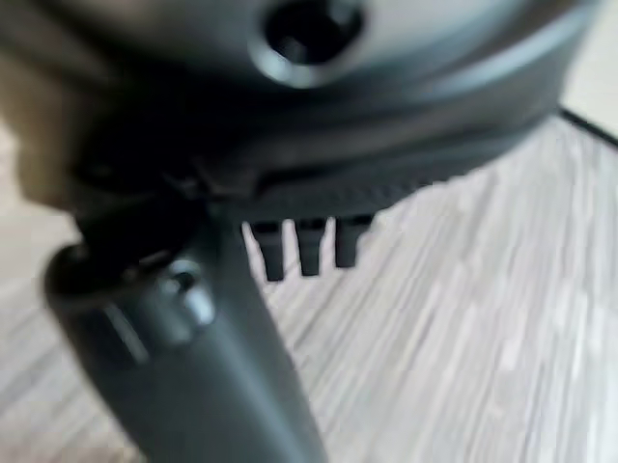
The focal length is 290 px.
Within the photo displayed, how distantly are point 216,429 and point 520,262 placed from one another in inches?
36.47

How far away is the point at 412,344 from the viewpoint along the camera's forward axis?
0.596 metres

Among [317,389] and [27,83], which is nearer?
[27,83]

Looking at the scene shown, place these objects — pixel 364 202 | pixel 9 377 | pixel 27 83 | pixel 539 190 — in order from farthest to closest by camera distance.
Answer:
1. pixel 539 190
2. pixel 9 377
3. pixel 364 202
4. pixel 27 83

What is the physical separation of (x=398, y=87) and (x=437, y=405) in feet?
2.118

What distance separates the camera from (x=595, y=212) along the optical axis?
973 mm

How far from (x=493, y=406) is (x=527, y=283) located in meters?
0.345

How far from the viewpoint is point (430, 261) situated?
71.1cm

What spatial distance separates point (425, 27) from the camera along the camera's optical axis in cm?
4.4

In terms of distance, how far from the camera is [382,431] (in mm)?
503

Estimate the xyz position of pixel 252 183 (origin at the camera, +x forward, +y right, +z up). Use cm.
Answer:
(5.6, -1.1, 1.1)

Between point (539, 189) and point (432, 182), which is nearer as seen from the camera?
point (432, 182)

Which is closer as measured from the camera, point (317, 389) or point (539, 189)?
point (317, 389)

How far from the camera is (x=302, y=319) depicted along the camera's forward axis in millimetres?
562

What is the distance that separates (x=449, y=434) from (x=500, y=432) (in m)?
0.112

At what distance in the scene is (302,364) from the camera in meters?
0.523

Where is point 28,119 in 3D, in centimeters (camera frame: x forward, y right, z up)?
(5.0, -4.9, 2.1)

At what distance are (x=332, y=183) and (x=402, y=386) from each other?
1.938 ft

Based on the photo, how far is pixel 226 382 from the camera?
6.1 centimetres

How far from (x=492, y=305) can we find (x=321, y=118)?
2.604 feet

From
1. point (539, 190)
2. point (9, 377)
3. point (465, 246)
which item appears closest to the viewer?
point (9, 377)

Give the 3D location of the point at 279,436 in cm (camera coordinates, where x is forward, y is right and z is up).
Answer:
(7.6, -0.8, -5.1)

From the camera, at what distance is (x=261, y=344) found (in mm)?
71
